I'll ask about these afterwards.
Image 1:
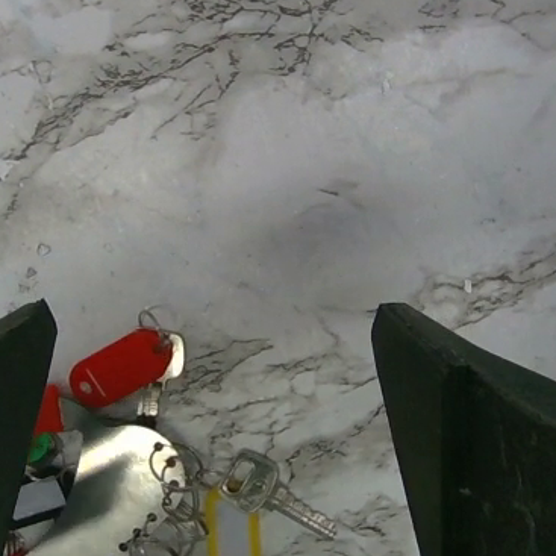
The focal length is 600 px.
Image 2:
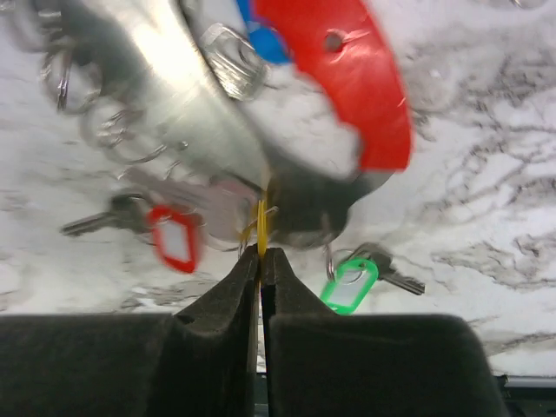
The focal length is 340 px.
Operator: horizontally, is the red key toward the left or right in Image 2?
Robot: Left.
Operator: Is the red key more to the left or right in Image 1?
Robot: Left.
